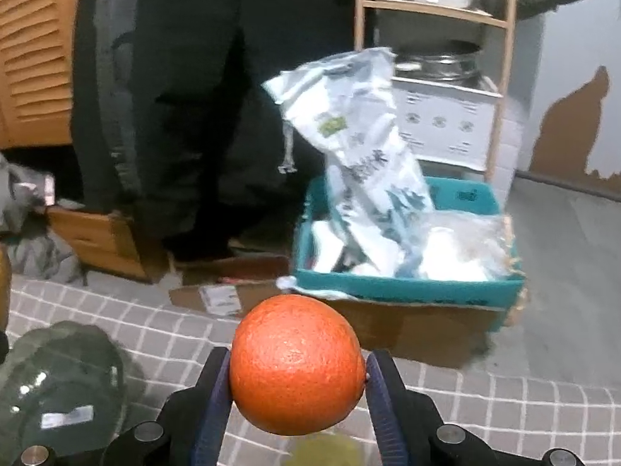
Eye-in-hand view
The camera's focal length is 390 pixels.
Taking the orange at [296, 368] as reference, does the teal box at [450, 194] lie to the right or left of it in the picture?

right

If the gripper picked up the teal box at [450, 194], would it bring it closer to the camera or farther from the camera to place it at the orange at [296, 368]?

closer

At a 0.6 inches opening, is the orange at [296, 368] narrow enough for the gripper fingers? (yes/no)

no

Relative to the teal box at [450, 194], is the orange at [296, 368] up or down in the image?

down

